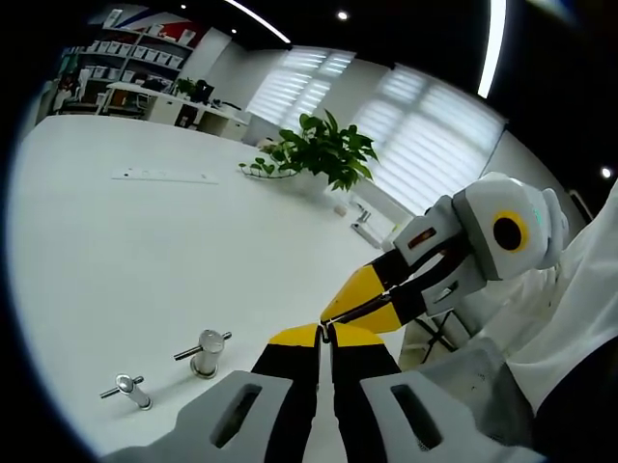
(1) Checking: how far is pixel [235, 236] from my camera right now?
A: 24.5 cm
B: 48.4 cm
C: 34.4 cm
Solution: C
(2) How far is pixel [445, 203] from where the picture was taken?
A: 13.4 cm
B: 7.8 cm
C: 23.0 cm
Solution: A
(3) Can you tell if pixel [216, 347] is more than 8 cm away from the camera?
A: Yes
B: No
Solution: A
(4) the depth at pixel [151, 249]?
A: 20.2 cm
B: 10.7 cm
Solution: A
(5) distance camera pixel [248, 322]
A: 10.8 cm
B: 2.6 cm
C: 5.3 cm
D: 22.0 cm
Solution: D
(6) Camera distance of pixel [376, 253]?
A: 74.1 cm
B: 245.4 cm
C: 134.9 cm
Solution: A
